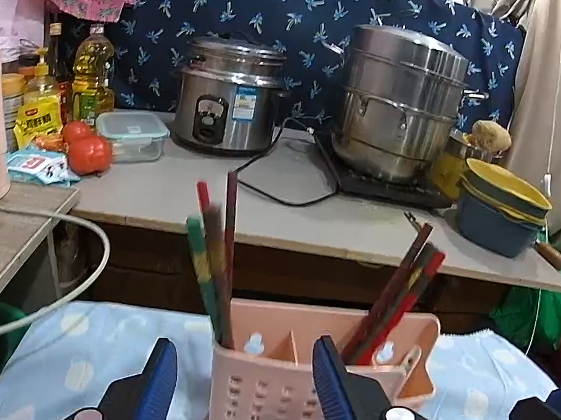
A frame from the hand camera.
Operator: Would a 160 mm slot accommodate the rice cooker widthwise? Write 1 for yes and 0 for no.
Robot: 0
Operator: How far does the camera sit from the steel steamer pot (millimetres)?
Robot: 660 mm
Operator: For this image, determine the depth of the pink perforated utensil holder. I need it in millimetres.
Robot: 264 mm
